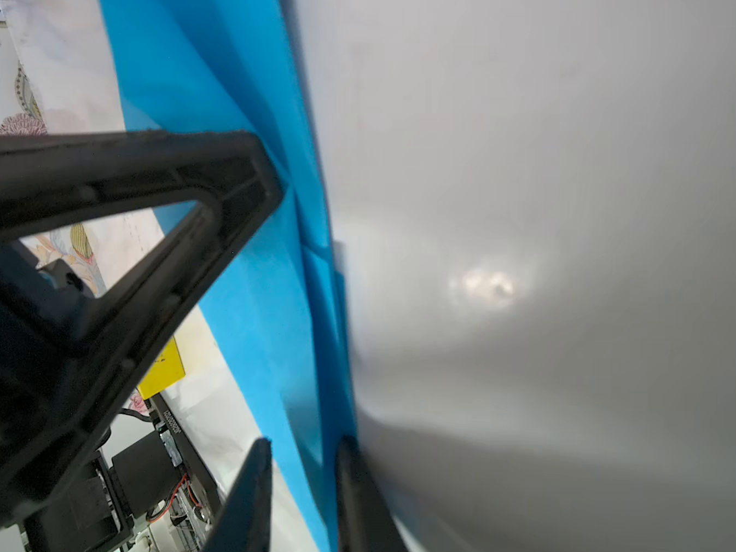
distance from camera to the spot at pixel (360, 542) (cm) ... 6.7
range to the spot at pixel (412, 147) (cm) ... 5.0
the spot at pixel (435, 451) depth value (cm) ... 7.5
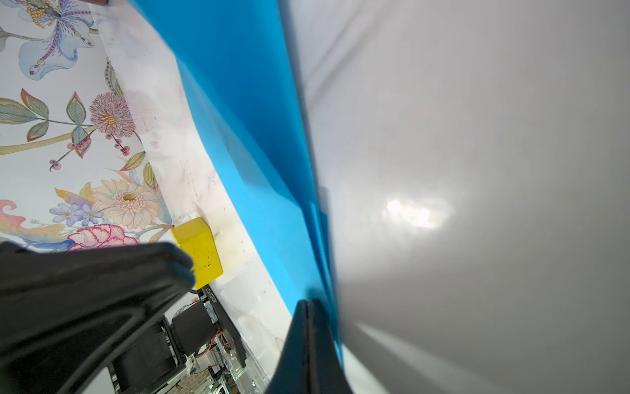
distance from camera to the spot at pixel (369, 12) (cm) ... 3.9
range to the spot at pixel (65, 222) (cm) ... 47.7
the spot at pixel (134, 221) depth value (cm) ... 55.6
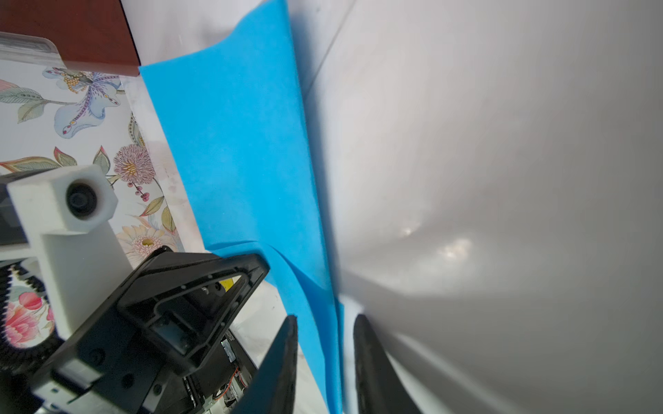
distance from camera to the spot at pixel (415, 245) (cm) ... 6.5
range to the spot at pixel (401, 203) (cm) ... 6.4
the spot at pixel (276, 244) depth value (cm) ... 12.4
